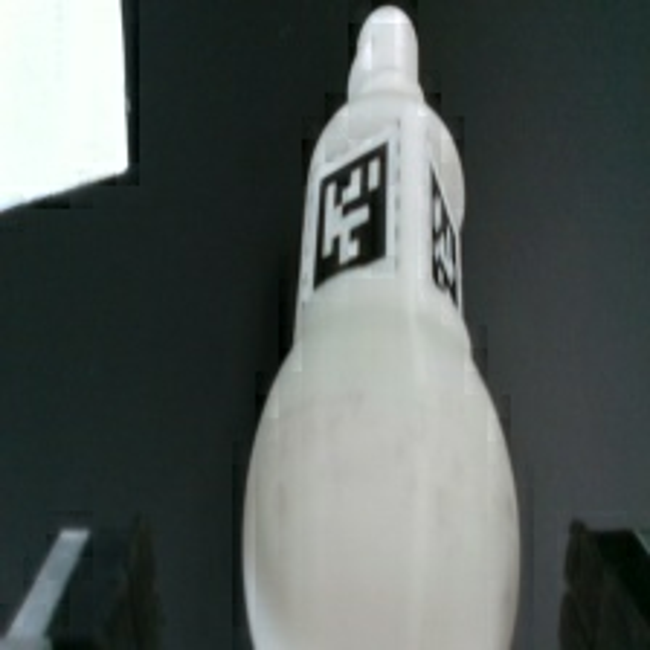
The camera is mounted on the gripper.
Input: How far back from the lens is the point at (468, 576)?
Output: 7.9 cm.
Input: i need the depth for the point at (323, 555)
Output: 7.9 cm.
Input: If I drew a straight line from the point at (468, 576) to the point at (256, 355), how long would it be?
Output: 8.4 cm.
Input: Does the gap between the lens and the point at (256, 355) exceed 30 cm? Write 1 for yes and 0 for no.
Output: 0
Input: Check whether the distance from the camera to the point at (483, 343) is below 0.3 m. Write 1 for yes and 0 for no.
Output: 1
